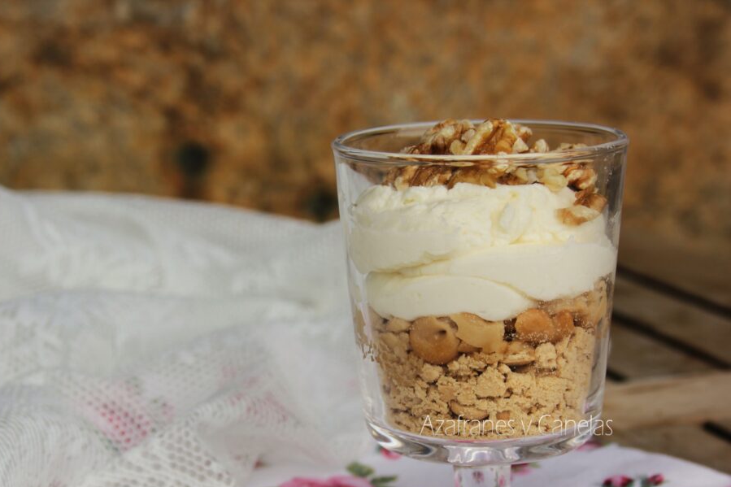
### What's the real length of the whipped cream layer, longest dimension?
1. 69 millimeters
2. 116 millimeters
1. 69 millimeters

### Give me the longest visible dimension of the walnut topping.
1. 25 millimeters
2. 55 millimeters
2. 55 millimeters

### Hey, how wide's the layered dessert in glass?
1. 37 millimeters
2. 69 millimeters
2. 69 millimeters

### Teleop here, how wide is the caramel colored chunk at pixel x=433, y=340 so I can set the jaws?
14 millimeters

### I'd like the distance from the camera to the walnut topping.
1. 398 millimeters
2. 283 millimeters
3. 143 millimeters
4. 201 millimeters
1. 398 millimeters

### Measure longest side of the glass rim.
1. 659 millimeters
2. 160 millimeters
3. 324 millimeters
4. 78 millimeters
4. 78 millimeters

